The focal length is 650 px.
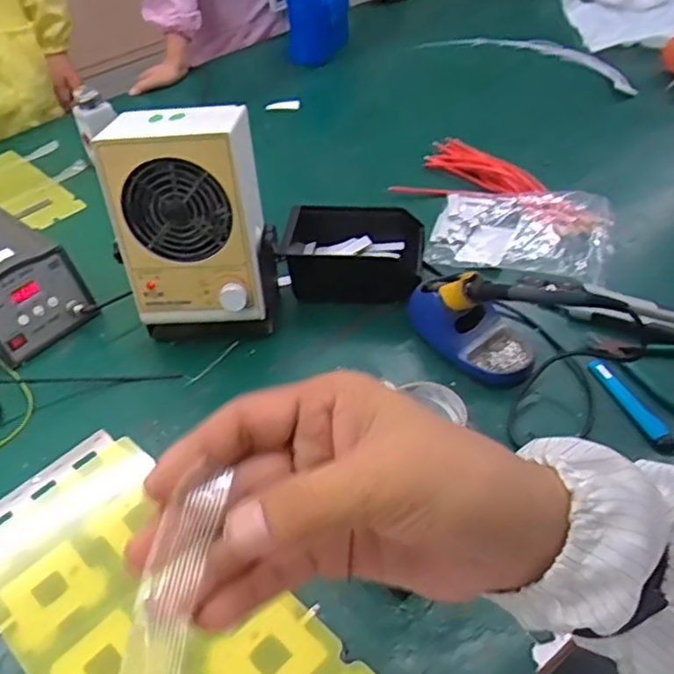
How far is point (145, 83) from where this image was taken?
118.8 centimetres

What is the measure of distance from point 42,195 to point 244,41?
55.3 cm

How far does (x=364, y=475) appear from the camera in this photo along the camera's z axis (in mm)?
215

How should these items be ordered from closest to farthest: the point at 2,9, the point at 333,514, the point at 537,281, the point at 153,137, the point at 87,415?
the point at 333,514 → the point at 153,137 → the point at 87,415 → the point at 537,281 → the point at 2,9

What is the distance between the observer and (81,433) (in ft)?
2.251

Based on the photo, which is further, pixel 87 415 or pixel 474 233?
pixel 474 233

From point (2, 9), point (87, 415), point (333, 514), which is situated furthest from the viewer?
point (2, 9)

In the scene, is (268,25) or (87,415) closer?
(87,415)

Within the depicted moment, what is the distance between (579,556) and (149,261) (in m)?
0.551

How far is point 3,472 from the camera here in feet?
2.166

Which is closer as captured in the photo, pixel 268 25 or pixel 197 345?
pixel 197 345

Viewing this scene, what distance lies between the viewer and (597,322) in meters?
0.734

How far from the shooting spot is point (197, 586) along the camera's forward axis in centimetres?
22.0

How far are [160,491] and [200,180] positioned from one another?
18.42 inches

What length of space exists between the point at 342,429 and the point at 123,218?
0.498 m

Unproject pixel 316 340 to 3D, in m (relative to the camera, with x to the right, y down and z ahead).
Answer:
(-0.023, 0.003, 0.739)

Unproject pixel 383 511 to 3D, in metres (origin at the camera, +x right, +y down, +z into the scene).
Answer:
(0.015, 0.058, 0.218)

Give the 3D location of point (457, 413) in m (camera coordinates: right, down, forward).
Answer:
(0.119, 0.076, 0.640)

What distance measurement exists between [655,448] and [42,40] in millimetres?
1201

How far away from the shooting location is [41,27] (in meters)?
1.180

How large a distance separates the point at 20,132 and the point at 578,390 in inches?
41.00

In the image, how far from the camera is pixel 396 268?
767 mm

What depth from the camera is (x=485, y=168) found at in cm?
92.9
